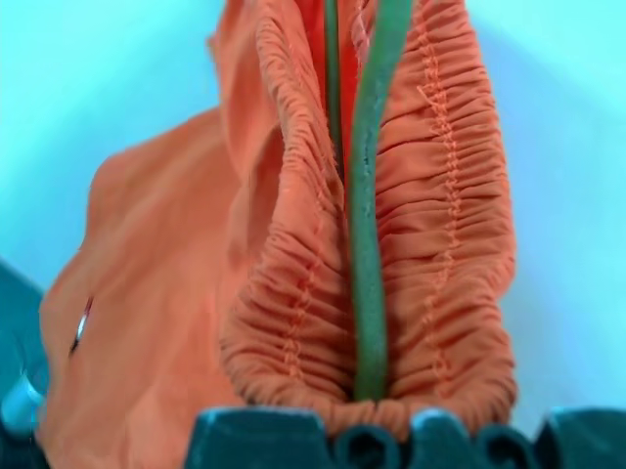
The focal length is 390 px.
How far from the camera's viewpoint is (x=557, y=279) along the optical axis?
20.2 centimetres

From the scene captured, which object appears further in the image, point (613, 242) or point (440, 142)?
point (613, 242)

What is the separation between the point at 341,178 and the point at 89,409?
16.5 cm

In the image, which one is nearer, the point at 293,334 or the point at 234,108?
the point at 293,334

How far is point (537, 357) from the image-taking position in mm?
189

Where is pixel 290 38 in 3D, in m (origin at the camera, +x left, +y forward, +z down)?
(0.006, 0.140, -0.071)

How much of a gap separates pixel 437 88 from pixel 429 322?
8.1cm

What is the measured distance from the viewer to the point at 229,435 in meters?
0.044

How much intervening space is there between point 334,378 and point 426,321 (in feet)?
0.088

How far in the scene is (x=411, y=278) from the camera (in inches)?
4.17

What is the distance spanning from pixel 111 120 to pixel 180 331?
0.242 meters

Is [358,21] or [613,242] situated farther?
[613,242]

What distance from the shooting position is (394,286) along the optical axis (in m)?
0.106

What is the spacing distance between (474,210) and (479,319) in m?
0.036

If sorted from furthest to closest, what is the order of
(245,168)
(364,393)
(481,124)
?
(245,168)
(481,124)
(364,393)

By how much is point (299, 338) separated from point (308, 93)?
8.2cm

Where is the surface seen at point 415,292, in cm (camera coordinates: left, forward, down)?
(-2.9, 10.3, 1.6)

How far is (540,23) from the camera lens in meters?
0.280

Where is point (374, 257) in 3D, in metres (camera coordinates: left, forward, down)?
(-0.018, 0.105, 0.006)

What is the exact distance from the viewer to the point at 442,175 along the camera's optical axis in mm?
120

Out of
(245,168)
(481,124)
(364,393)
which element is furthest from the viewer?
(245,168)

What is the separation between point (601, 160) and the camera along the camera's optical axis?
225mm

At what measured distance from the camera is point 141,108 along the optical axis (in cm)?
33.5
